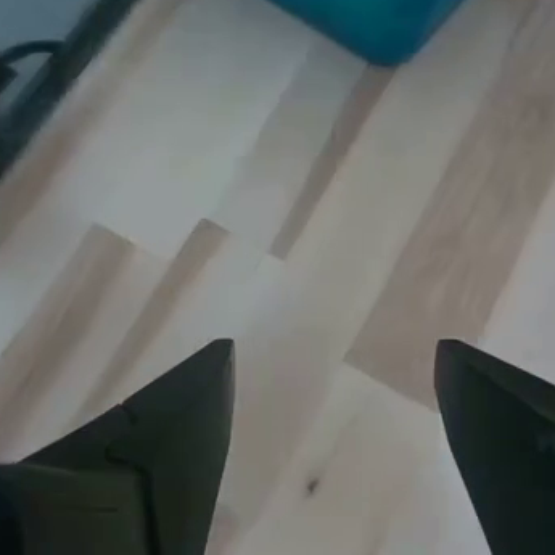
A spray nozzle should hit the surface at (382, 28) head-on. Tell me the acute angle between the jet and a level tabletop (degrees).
3
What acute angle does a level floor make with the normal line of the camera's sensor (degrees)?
74
